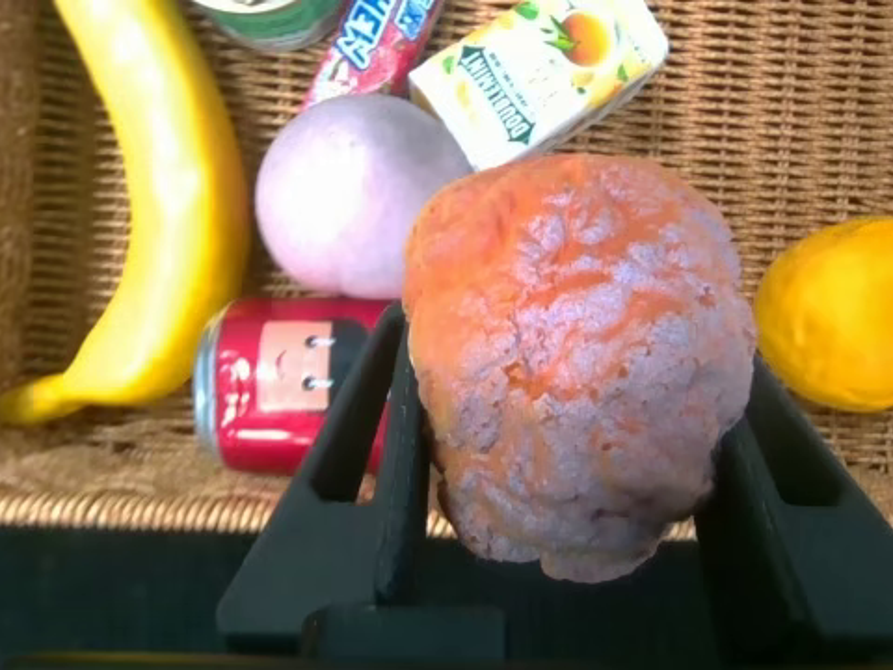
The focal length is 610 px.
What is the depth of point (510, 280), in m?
0.089
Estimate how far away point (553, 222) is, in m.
0.091
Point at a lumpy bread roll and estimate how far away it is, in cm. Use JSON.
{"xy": [570, 354], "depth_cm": 8.4}
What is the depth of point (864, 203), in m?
0.256
